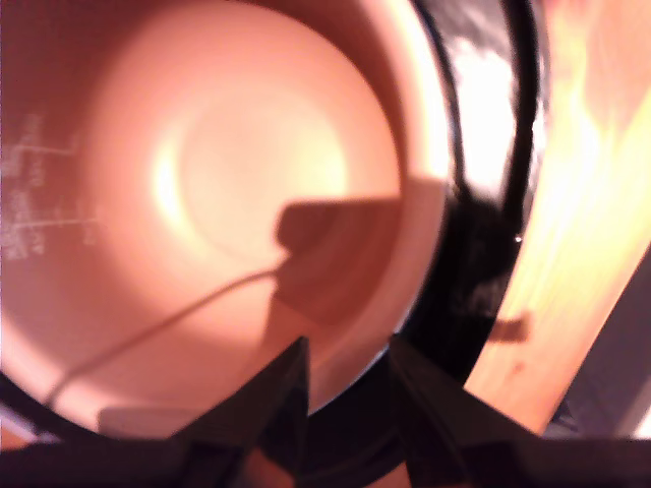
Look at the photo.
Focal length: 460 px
**From the viewpoint of this shot, is point column 609, row 314 under 8 inches away?**
No

**When you look at this photo, can you tell me which of the two, point column 426, row 373 or point column 190, row 455, is positioned farther away from the camera that took it?**
My answer is point column 426, row 373.

**what depth is point column 495, row 367 at**
About 12.4 inches from the camera.

**what is distance of point column 397, row 377 to the camera**
About 4.4 inches from the camera.

**Depth estimate for point column 428, row 407, please.**
It's 3.6 inches away.

**How far is it from point column 495, row 367 over to point column 428, row 407?**
The distance is about 9.8 inches.

